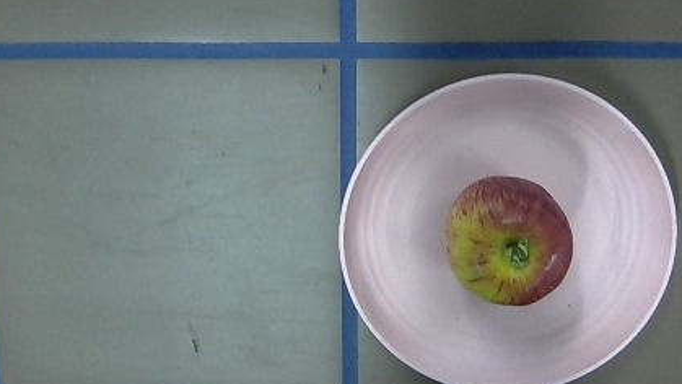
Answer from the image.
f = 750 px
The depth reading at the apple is 40.1 centimetres.
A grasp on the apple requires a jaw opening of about 6.7 centimetres.
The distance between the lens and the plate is 45.5 centimetres.
